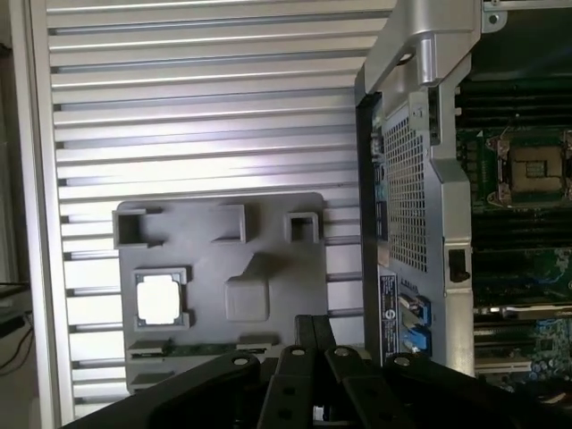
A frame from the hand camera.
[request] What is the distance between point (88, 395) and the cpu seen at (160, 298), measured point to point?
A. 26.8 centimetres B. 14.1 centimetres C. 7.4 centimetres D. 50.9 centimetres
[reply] B. 14.1 centimetres
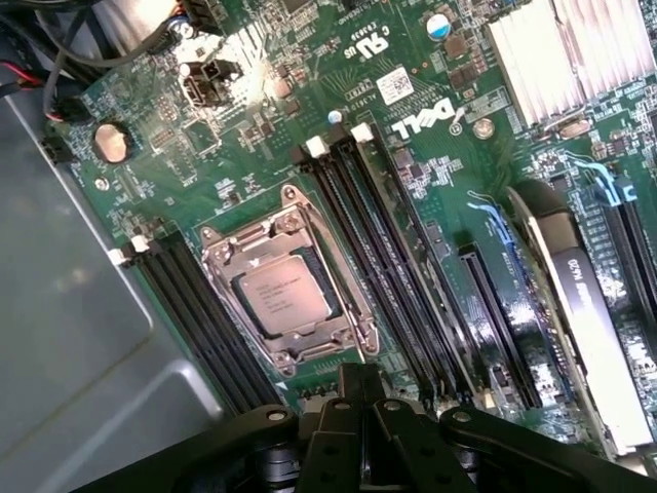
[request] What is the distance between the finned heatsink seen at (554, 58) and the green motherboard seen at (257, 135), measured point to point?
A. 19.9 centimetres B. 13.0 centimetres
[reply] B. 13.0 centimetres
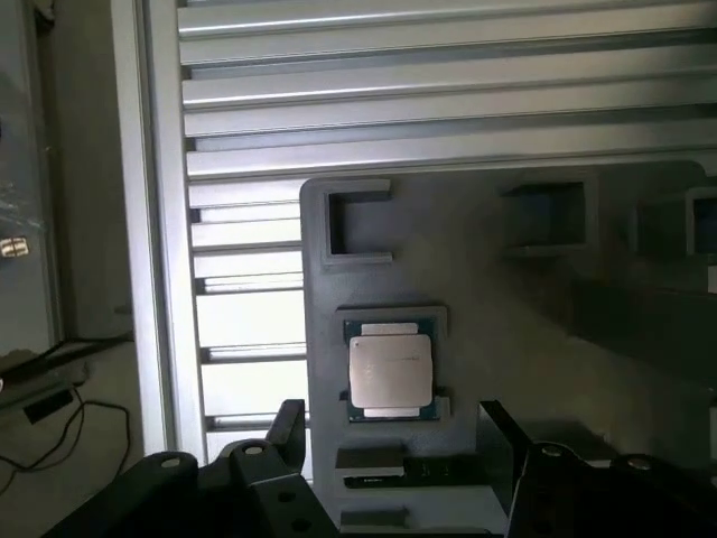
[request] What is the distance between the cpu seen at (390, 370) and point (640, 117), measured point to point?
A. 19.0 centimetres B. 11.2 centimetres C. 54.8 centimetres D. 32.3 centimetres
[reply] A. 19.0 centimetres
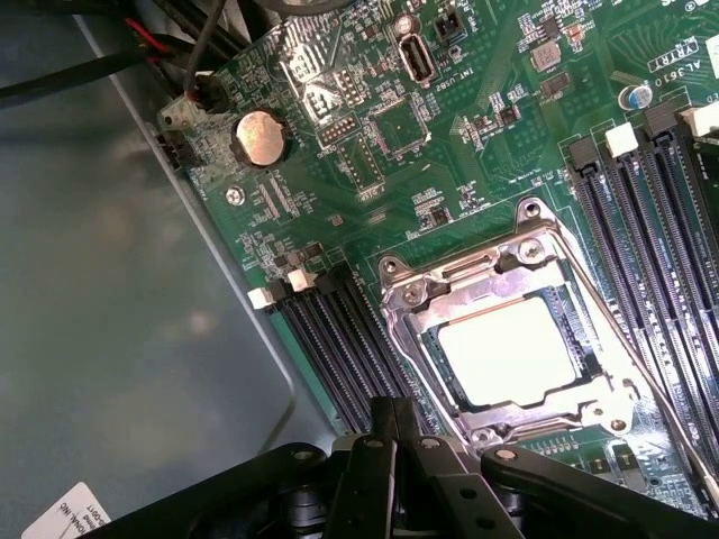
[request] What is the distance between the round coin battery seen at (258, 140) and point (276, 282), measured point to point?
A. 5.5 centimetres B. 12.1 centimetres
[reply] A. 5.5 centimetres
